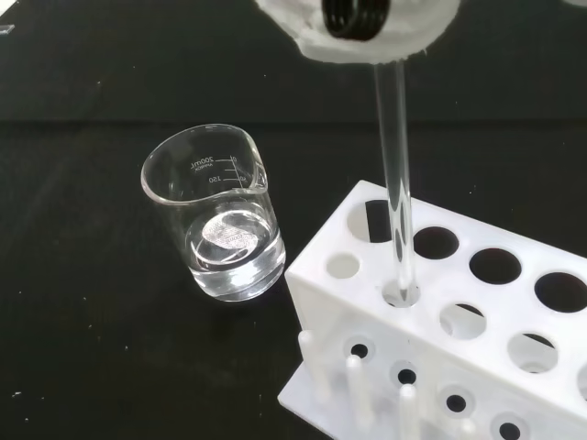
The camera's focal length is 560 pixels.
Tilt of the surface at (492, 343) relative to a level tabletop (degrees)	2°
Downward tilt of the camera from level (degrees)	47°
